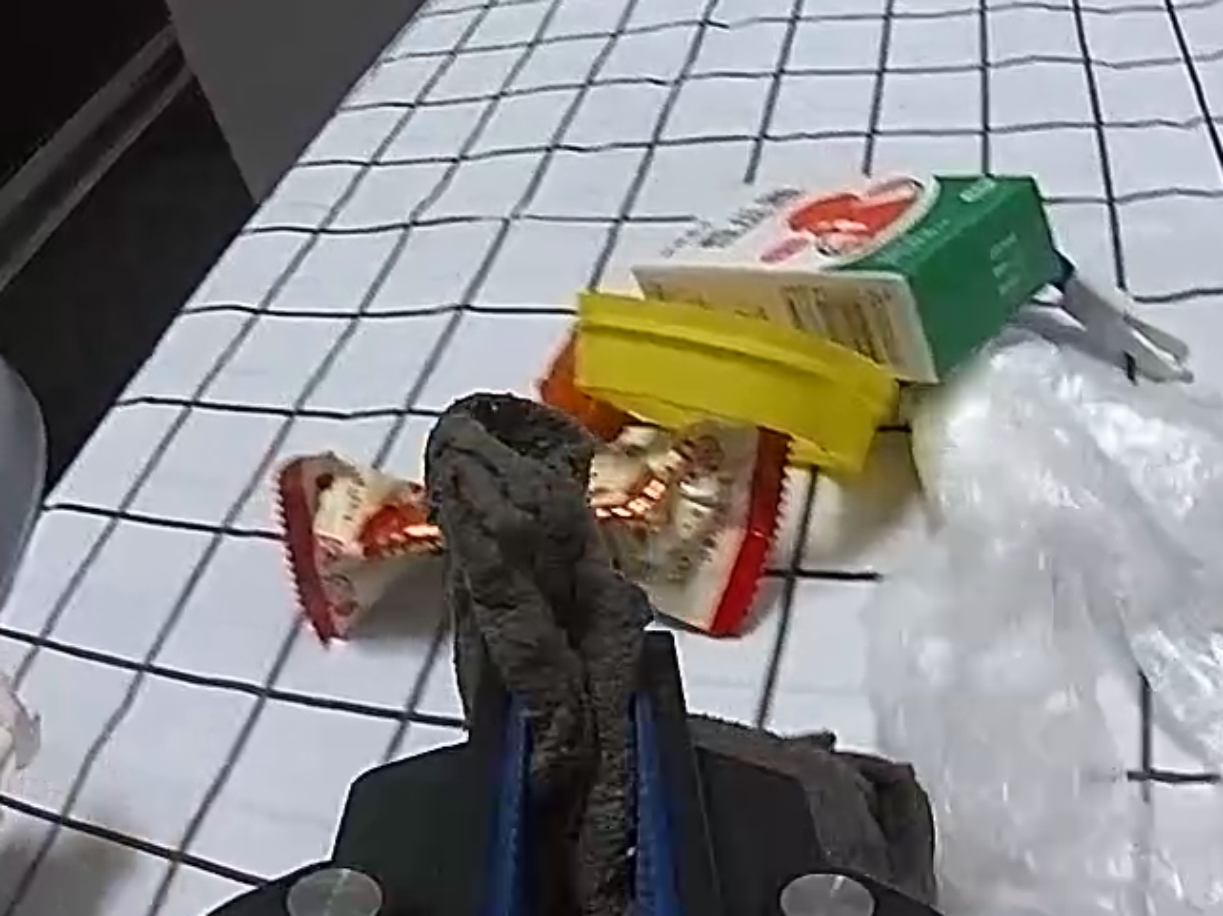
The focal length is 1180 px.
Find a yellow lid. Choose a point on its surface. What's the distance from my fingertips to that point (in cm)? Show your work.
Where the fingertips would meet: at (581, 730), depth: about 12.9 cm
Yellow lid: at (675, 366), depth: about 23.5 cm
Ahead = object depth - fingertip depth = 23.5 - 12.9 = 10.6 cm
Right of the fingertips: about 2.0 cm
Down from the fingertips: about -4.5 cm
Total distance = sqrt(ahead^2 + right^2 + down^2) = sqrt(10.6^2 + 2.0^2 + (-4.5)^2) = 11.7 cm
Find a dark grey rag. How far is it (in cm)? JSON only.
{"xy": [547, 616], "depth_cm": 11.5}
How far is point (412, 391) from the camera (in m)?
0.337
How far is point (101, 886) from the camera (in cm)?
23.3
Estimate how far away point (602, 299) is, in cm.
24.5
